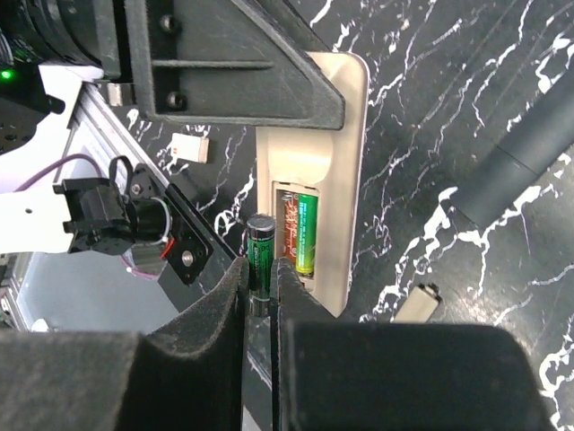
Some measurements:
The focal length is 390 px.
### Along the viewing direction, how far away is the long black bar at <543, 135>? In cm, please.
Roughly 28.6 centimetres from the viewpoint.

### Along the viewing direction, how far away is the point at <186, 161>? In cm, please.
About 52.8 centimetres.

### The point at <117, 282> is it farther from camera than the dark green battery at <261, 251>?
Yes

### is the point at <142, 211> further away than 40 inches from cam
No

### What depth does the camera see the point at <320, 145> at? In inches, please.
Looks like 6.5 inches.

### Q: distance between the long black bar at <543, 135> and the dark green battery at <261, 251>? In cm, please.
Roughly 25.6 centimetres in a straight line.

